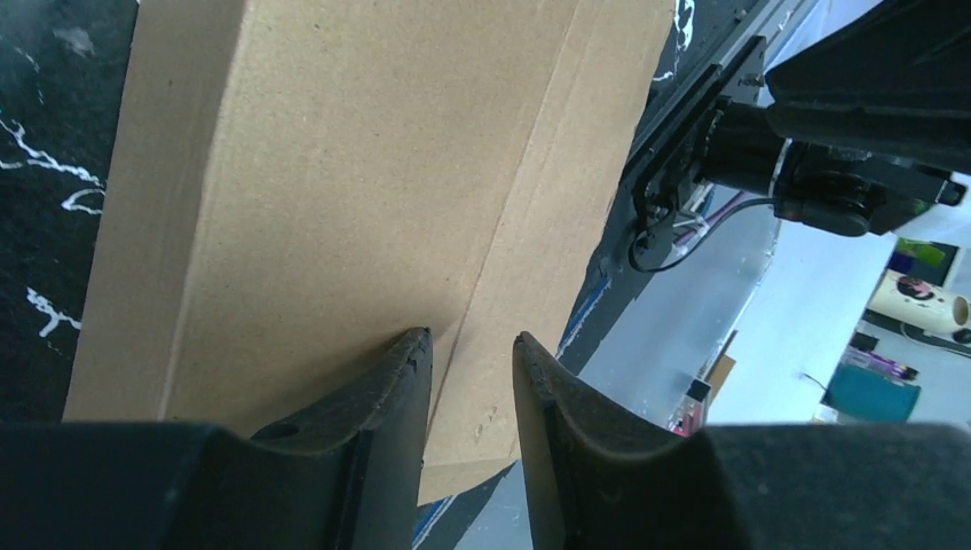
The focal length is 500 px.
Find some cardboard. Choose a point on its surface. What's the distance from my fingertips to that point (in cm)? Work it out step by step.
Where the fingertips would meet: at (468, 338), depth ≈ 14.9 cm
Cardboard: at (372, 146), depth ≈ 10.8 cm
Forward = object depth - fingertip depth = 10.8 - 14.9 = -4.1 cm
Right of the fingertips ≈ -2.0 cm
Down from the fingertips ≈ -4.7 cm
Straight-line distance = √(forward² + right² + down²) = √((-4.1)² + (-2.0)² + (-4.7)²) = 6.5 cm
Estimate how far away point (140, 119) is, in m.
0.101
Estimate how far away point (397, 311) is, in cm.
13.3
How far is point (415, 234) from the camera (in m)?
0.127
